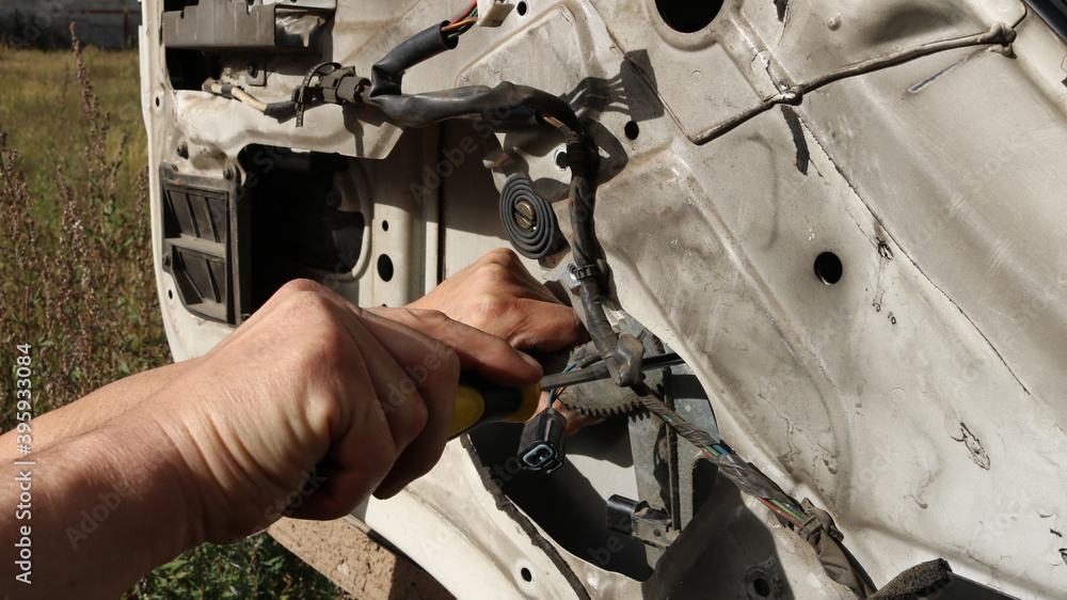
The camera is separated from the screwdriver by 0.78 m.
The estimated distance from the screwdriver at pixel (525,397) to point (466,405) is 0.06 m.
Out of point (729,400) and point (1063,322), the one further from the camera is point (729,400).
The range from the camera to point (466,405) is 0.73 m.
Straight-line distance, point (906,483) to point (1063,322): 0.13 m.
